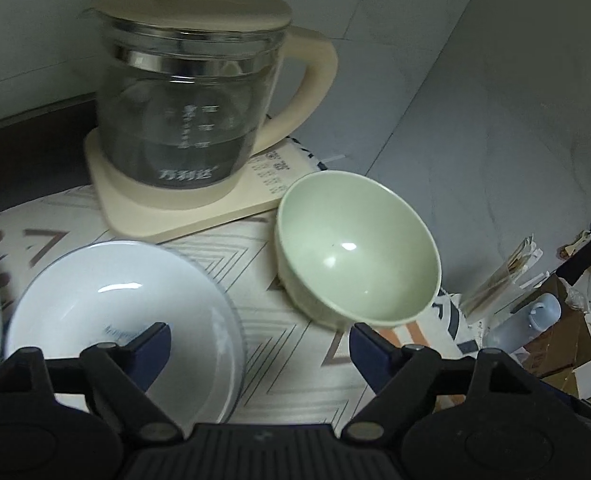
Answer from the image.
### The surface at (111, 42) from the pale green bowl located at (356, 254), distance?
~0.279 metres

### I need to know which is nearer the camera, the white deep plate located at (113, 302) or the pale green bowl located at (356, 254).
The white deep plate is closest.

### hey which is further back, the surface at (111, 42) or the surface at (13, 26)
That would be the surface at (13, 26).

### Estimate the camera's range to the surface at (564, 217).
The surface at (564, 217) sits about 0.632 metres away.

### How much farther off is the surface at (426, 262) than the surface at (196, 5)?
Estimated 0.095 metres.

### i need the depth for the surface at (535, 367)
It's roughly 0.836 metres from the lens.

